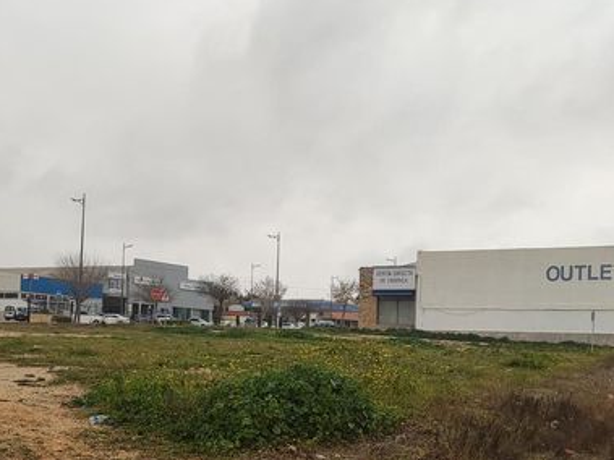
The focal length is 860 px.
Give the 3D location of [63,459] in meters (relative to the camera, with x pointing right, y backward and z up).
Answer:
(-2.55, -8.69, -2.41)

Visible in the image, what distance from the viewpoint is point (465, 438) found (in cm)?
1014

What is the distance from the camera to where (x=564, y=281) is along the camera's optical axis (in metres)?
63.0

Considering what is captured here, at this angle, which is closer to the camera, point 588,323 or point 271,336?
point 271,336

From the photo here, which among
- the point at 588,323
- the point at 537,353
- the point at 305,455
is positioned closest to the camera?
the point at 305,455

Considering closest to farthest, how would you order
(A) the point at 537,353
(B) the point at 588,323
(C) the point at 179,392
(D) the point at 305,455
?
(D) the point at 305,455, (C) the point at 179,392, (A) the point at 537,353, (B) the point at 588,323

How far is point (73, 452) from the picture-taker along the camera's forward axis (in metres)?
9.10

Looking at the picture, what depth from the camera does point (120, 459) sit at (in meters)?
9.00

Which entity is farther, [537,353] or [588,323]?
[588,323]

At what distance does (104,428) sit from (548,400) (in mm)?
7500

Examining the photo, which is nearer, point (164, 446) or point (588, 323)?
point (164, 446)

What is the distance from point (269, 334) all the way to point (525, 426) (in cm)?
3506

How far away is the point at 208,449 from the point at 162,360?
11013 millimetres

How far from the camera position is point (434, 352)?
1338 inches

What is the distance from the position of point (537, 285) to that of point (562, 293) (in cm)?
183

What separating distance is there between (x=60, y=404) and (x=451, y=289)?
55340mm

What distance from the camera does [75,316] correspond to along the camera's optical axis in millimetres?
74966

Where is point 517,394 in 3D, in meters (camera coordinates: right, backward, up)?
(3.39, -14.36, -2.70)

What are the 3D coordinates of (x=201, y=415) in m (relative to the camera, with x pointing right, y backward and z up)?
(-1.31, -10.53, -2.32)

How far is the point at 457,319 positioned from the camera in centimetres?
6548

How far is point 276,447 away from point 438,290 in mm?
57554

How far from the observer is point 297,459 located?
9.49m

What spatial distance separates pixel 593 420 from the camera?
42.4 feet
